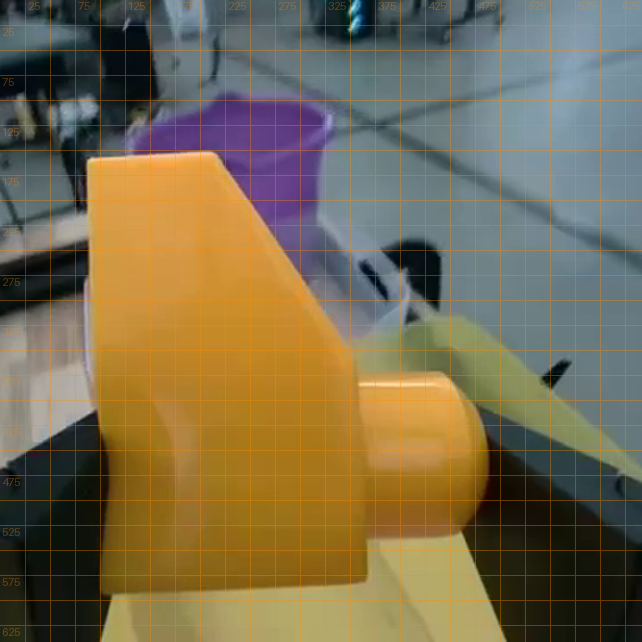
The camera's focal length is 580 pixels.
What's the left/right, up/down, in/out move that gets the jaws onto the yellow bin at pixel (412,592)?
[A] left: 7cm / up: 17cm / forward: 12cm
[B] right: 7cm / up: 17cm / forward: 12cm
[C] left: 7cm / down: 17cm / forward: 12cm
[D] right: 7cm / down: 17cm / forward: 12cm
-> D
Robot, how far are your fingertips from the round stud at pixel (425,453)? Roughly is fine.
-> 3cm
